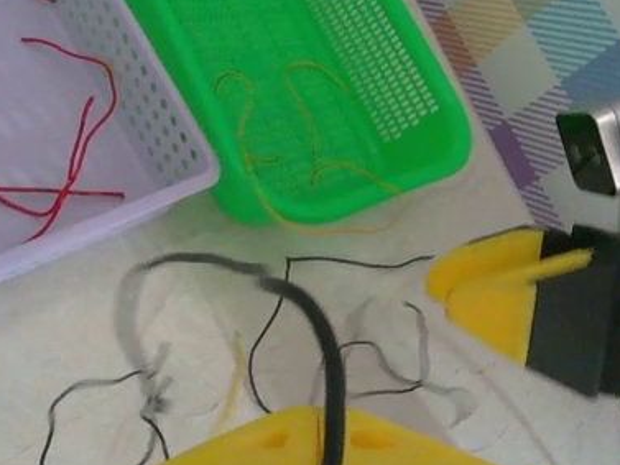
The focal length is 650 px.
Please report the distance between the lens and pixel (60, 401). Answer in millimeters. 416 mm
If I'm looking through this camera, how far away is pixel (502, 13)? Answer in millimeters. 806 mm
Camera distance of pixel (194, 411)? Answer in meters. 0.459 m
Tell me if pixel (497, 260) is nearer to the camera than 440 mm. Yep
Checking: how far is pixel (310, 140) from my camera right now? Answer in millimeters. 611 mm
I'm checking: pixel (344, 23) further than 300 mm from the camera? Yep
